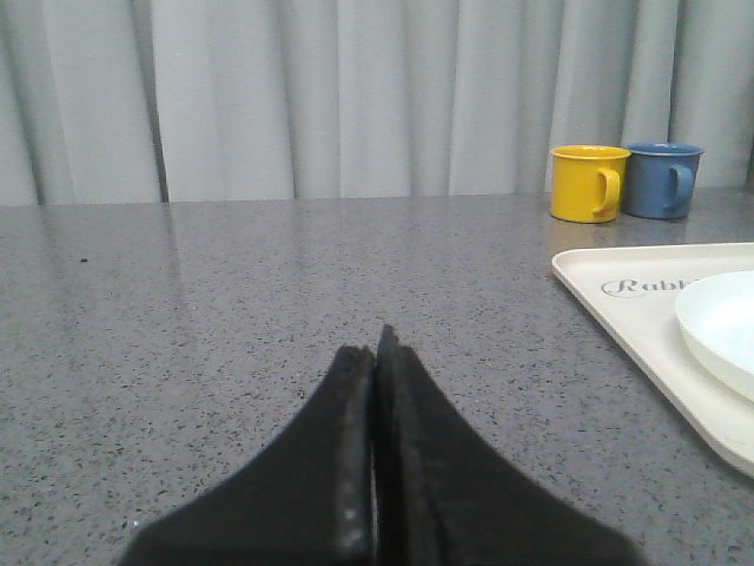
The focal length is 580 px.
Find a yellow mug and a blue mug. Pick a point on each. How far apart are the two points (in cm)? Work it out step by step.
Yellow mug: pixel (587, 171), depth ≈ 56.1 cm
Blue mug: pixel (661, 170), depth ≈ 56.9 cm
Difference across the image ≈ 7.5 cm
Depth difference = 56.9 − 56.1 = 0.8 cm
Straight-line distance = √(difference across the image² + depth difference²) = √(7.5² + 0.8²) = 7.5 cm
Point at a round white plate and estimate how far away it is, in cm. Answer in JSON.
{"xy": [715, 305], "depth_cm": 35.7}
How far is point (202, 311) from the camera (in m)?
0.40
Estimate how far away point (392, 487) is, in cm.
8.5
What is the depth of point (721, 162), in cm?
71.4
